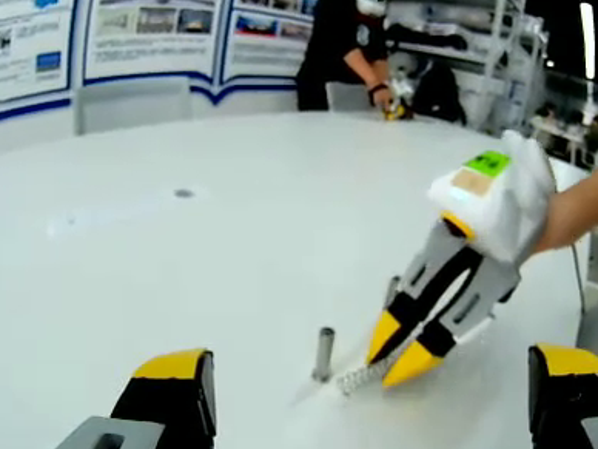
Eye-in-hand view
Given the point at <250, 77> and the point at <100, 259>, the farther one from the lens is the point at <250, 77>.
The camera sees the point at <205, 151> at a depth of 76 centimetres.
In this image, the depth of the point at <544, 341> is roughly 27 centimetres.
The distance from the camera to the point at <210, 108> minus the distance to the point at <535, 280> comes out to 188 centimetres.
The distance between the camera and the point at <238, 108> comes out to 241 centimetres.
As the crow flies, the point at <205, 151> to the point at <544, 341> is 76 centimetres.
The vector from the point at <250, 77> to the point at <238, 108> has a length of 26 centimetres.
